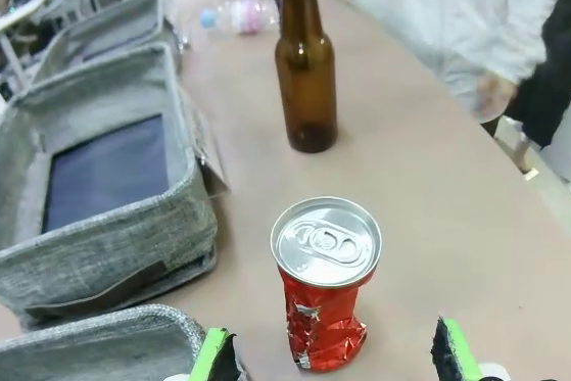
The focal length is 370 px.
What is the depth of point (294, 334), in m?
0.220
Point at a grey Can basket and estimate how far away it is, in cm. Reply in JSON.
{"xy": [114, 258], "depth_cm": 23.1}
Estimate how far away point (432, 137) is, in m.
0.385
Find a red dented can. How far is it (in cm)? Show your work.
Location: (326, 240)
Opposite edges: (285, 291), (372, 274)
Span in pixels = √((372 − 285)² + (291 − 274)²) = 89 px
True span ≈ 4.2 cm
Distance from the camera = focal length × true span / span in pixels = 370 × 4.2 / 89 = 17.5 cm
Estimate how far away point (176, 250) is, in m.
0.262
